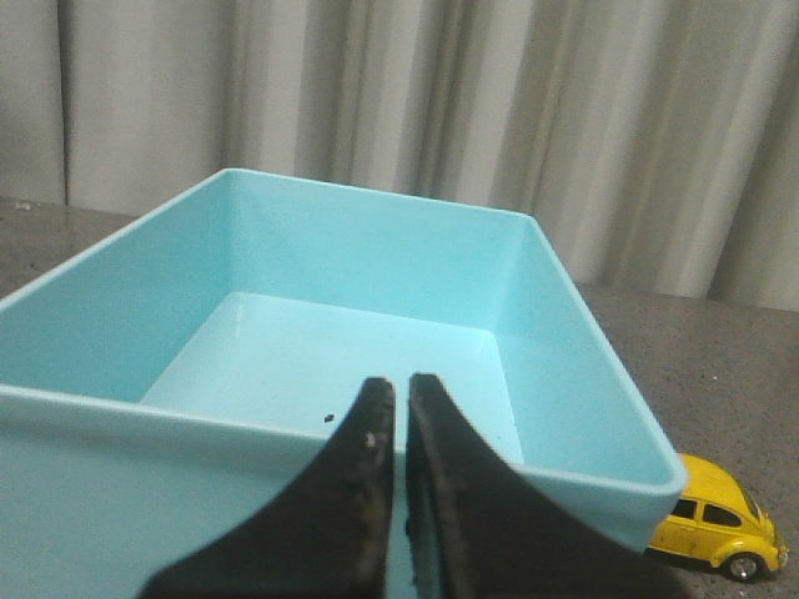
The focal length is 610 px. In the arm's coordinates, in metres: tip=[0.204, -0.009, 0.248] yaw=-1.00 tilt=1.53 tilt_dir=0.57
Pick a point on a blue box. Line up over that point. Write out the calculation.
Blue box: at (179, 365)
Spot straight below the gripper: below the picture
Gap right in the picture ~ -0.105 m
Gap up in the picture ~ 0.242 m
Picture right, in the arm's axes = (cos(yaw), sin(yaw)) = (cos(-1.00), sin(-1.00)) = (0.540, -0.841)
Picture up, in the arm's axes = (-sin(yaw), cos(yaw)) = (0.841, 0.540)
Move = gap right * picture right + gap up * picture up = -0.105 * (0.540, -0.841) + 0.242 * (0.841, 0.540) = (0.147, 0.219) m
Goal = tip + move = (0.204, -0.009) + (0.147, 0.219) = (0.351, 0.210) m
Length of the move = sqrt(0.147**2 + 0.219**2) = 0.264 m
Lined up before moving (within 0.02 m)? 0.264 >= 0.02, so no
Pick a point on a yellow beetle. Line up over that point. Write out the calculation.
Yellow beetle: at (717, 524)
Spot straight below the gripper: below the picture
Gap right in the picture ~ 0.184 m
Gap up in the picture ~ 0.134 m
Picture right, in the arm's axes = (cos(yaw), sin(yaw)) = (cos(-1.00), sin(-1.00)) = (0.540, -0.841)
Picture up, in the arm's axes = (-sin(yaw), cos(yaw)) = (0.841, 0.540)
Move = gap right * picture right + gap up * picture up = 0.184 * (0.540, -0.841) + 0.134 * (0.841, 0.540) = (0.212, -0.082) m
Goal = tip + move = (0.204, -0.009) + (0.212, -0.082) = (0.416, -0.091) m
Length of the move = sqrt(0.212**2 + (-0.082)**2) = 0.227 m
Lined up before moving (within 0.02 m)? 0.227 >= 0.02, so no
